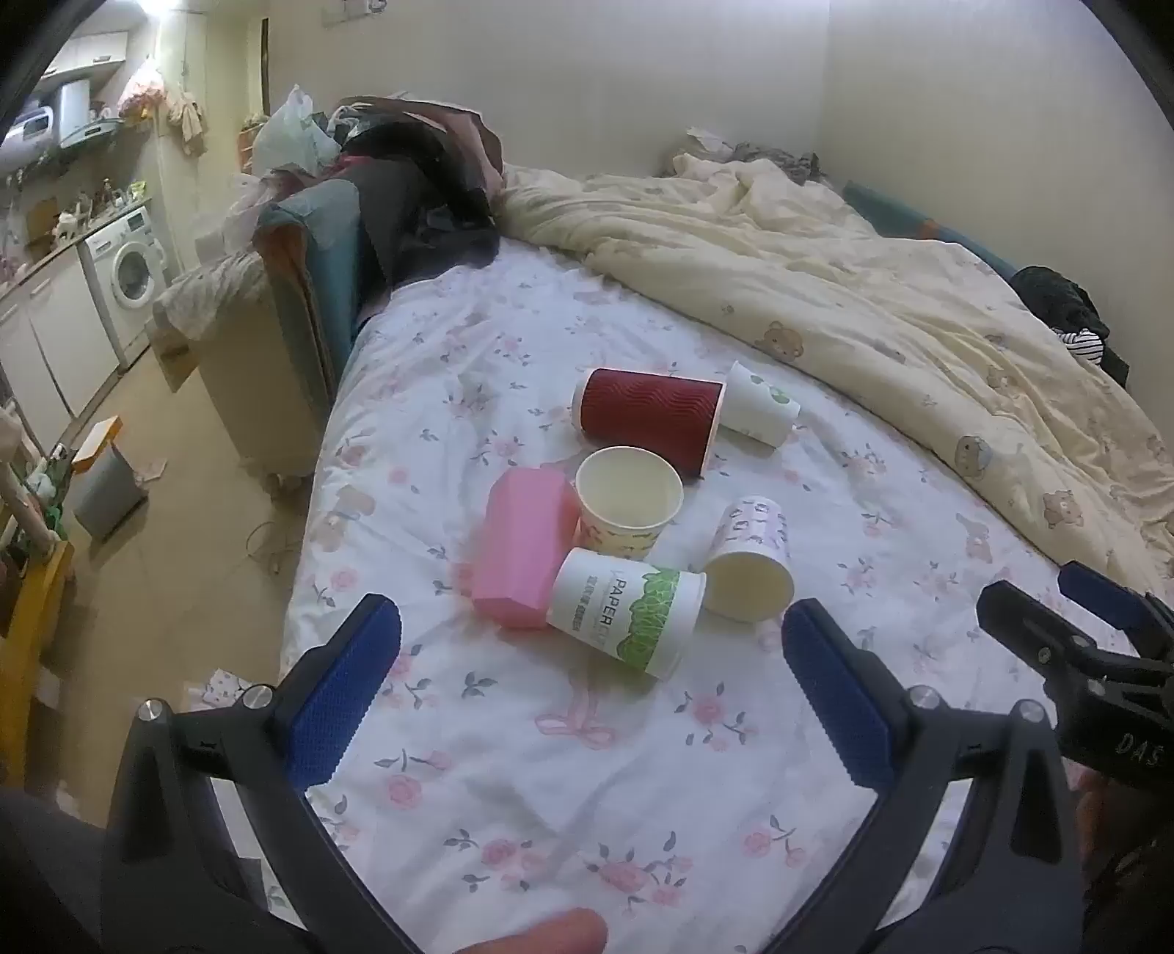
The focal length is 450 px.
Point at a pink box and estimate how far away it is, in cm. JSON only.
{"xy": [523, 547], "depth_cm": 27.3}
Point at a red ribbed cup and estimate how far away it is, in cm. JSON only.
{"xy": [650, 419], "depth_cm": 37.7}
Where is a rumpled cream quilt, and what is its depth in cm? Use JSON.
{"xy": [844, 294], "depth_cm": 59.8}
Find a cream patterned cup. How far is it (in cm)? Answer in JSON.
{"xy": [628, 503], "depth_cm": 28.8}
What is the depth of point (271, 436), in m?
0.766
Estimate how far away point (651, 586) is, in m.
0.246
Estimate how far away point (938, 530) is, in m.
0.355
